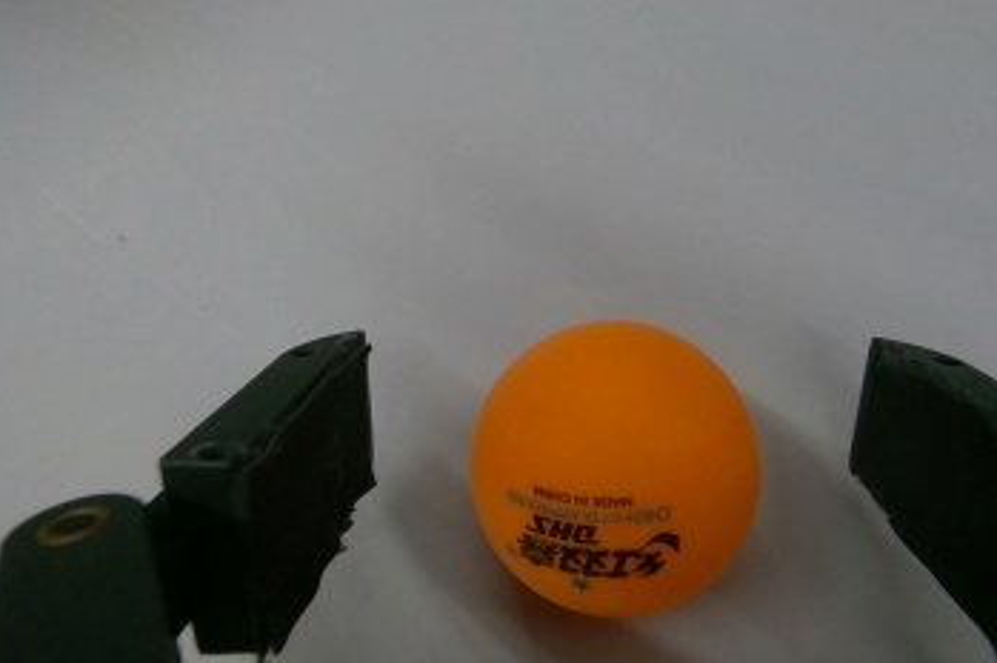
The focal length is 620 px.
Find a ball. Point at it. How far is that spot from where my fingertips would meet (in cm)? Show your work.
Where the fingertips would meet: pixel (599, 356), depth ≈ 11.2 cm
Ball: pixel (615, 464), depth ≈ 7.2 cm
Forward = object depth − fingertip depth = 7.2 − 11.2 = -4.0 cm
Right of the fingertips ≈ -0.1 cm
Down from the fingertips ≈ 1.0 cm
Straight-line distance = √(forward² + right² + down²) = √((-4.0)² + (-0.1)² + 1.0²) = 4.1 cm
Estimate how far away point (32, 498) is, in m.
0.109
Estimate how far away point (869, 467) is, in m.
0.095
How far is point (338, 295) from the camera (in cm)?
12.9
